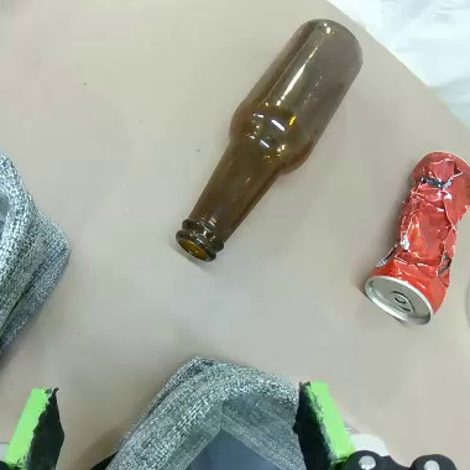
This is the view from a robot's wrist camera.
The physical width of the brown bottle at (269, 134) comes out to 0.051 metres.
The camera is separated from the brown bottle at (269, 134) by 0.253 metres.
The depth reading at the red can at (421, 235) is 0.274 metres.
